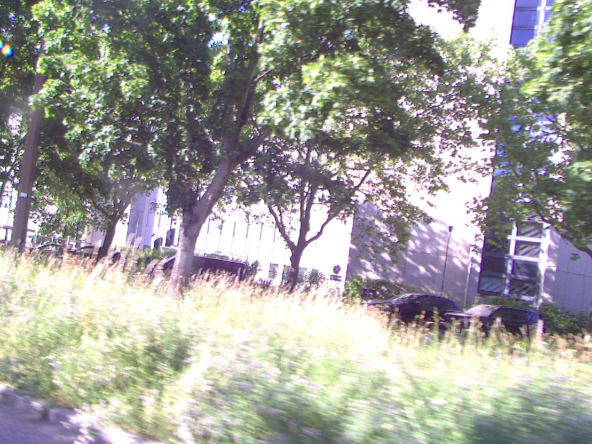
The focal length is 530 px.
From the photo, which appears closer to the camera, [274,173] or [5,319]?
[5,319]

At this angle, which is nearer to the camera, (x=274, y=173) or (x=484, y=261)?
(x=274, y=173)

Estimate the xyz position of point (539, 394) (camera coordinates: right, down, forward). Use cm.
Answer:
(182, 125, 405)

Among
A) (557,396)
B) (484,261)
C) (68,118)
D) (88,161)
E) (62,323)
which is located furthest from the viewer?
(484,261)

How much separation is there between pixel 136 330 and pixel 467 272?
101 feet

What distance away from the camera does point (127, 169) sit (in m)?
15.6

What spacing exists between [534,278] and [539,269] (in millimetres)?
572

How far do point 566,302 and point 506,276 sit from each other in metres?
4.52

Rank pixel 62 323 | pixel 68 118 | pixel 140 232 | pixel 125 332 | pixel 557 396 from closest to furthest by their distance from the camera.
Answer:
pixel 557 396 → pixel 125 332 → pixel 62 323 → pixel 68 118 → pixel 140 232

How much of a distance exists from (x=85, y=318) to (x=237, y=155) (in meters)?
8.54

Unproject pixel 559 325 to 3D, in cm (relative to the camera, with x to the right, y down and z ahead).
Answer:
(1292, 499, 2698)

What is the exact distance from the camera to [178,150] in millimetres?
13587

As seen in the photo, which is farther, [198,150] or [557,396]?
[198,150]

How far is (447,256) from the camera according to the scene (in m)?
33.3

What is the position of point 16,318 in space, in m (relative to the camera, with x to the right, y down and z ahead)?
(-2.98, 0.98, 5.32)

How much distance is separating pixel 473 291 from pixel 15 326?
96.4 ft

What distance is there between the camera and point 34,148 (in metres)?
17.3

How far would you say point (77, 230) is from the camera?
52042mm

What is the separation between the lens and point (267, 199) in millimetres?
12090

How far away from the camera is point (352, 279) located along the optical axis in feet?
104

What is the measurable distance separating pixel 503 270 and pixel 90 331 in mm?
30414

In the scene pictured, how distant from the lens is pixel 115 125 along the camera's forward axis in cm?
1397

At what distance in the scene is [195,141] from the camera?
16.5 m
